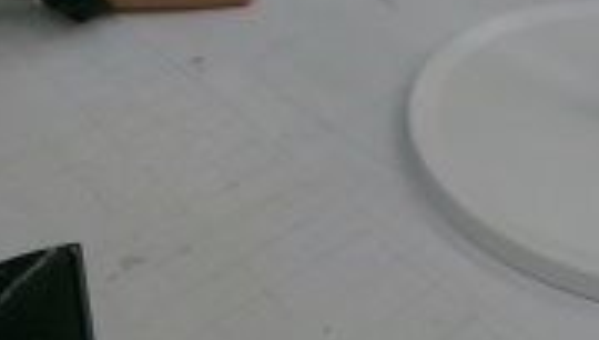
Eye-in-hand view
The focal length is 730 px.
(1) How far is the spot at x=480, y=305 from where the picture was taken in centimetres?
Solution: Approximately 24.9 centimetres.
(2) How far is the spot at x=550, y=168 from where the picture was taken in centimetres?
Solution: Approximately 28.7 centimetres.
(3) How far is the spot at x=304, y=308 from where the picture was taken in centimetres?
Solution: Approximately 25.4 centimetres.
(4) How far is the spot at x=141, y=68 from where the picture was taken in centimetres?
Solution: Approximately 39.1 centimetres.
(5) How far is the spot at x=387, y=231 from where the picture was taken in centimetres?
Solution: Approximately 28.1 centimetres.
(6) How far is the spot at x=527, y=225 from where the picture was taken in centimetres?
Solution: Approximately 26.3 centimetres.
